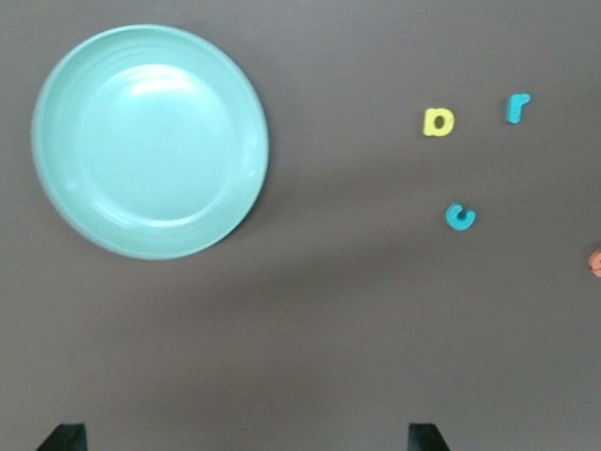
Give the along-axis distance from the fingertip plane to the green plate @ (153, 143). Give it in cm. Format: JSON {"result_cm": 32.7}
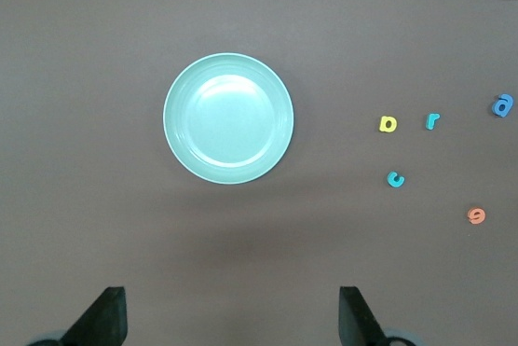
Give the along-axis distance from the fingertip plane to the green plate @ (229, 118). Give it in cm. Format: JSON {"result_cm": 41.2}
